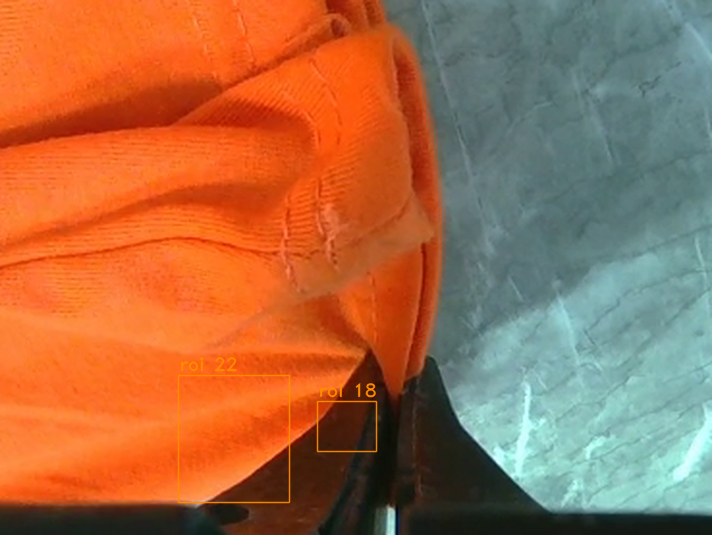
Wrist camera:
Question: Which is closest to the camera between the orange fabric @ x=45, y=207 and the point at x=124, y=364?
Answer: The orange fabric @ x=45, y=207.

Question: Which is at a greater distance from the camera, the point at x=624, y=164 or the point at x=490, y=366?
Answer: The point at x=490, y=366.

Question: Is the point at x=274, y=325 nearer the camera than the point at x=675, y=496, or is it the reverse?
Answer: The point at x=274, y=325.

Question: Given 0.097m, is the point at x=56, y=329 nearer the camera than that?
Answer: No.

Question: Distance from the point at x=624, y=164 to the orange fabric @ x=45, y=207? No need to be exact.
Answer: ~0.09m.

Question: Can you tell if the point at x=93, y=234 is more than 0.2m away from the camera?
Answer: No.

